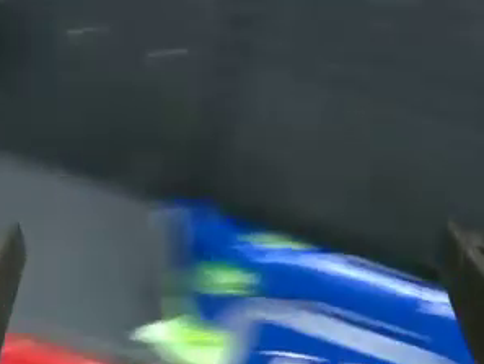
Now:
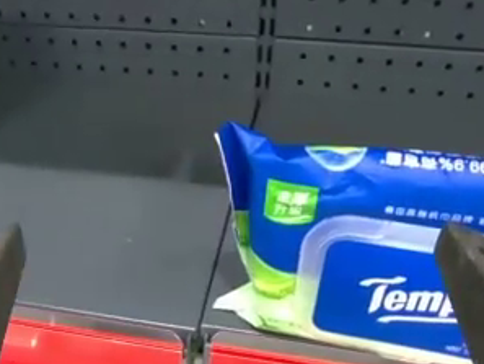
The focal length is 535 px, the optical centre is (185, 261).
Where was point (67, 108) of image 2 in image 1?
[22, 90]
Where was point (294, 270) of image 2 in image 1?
[224, 328]
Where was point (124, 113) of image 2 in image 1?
[80, 107]
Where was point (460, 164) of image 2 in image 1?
[374, 275]
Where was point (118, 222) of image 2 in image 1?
[59, 230]
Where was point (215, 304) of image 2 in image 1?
[142, 332]
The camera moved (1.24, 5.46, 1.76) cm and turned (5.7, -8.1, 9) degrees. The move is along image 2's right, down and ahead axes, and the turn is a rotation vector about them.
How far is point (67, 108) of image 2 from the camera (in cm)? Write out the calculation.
Match in image 1: (22, 90)
Lens distortion: small
Without the rotation = (22, 90) rotated by (-5.7, 8.1, -9) degrees = (85, 172)
Shift in y = 172 - 108 = 64 px
Pixels from centre = 172 - 261 = -89 px
Depth = (focal length × move down - pixels from centre × move ahead) / shift = (535 × 5.46 - (-89) × 1.76) / 64 = (2921.1 - (-156.64)) / 64 = 3077.74 / 64 = 48.1 cm
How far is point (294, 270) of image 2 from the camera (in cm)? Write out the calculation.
Match in image 1: (224, 328)
Lens distortion: small
Without the rotation = (224, 328) rotated by (-5.7, 8.1, -9) degrees = (317, 372)
Shift in y = 372 - 270 = 102 px
Pixels from centre = 372 - 261 = 111 px
Depth = (focal length × move down - pixels from centre × move ahead) / shift = (535 × 5.46 - 111 × 1.76) / 102 = (2921.1 - 195.36) / 102 = 2725.74 / 102 = 26.7 cm
